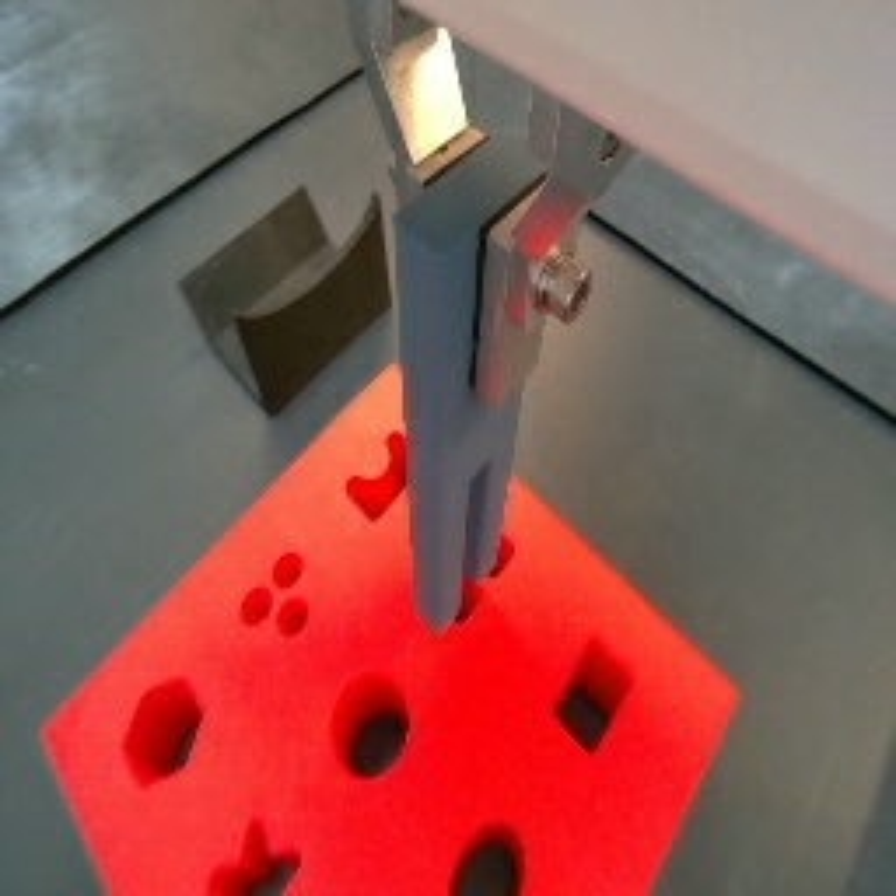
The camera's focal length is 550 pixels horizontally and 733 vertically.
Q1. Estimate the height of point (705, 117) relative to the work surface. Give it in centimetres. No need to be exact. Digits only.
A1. 27

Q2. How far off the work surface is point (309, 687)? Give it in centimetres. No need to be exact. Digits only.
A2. 5

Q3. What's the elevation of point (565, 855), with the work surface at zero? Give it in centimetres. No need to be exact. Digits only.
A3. 5

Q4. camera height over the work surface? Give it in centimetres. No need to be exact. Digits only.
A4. 30

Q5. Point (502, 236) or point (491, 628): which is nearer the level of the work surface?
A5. point (491, 628)

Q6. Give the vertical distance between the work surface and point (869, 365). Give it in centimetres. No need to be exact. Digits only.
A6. 2

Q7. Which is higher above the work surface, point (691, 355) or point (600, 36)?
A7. point (600, 36)

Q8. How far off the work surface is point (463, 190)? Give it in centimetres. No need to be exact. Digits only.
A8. 23

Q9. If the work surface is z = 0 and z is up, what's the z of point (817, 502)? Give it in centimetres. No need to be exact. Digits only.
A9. 0

